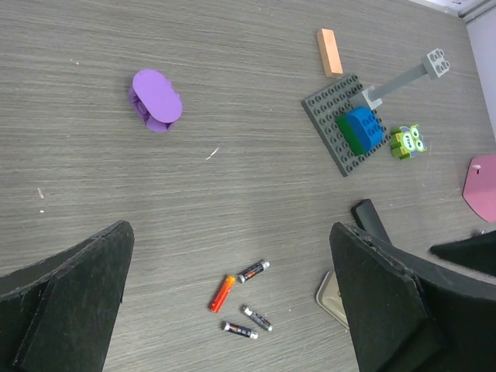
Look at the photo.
Prompt: Teleop check — nudging the hand 180 millimeters forward, would it still be short of the grey baseplate near [326, 105]? Yes or no?
Response: yes

Prompt: The gripper must shift which way to line up with the grey baseplate near [326, 105], left or right?
Response: right

